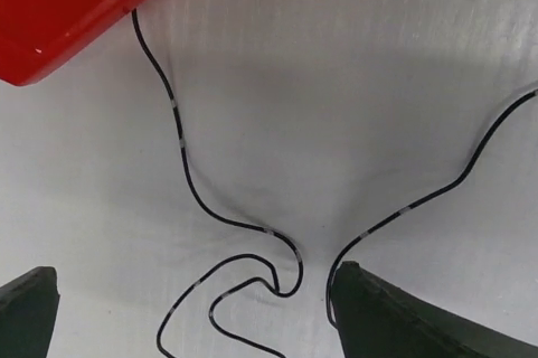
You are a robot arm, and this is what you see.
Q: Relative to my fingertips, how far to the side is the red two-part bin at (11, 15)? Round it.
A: left by 4 cm
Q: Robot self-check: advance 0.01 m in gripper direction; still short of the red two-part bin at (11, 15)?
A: yes
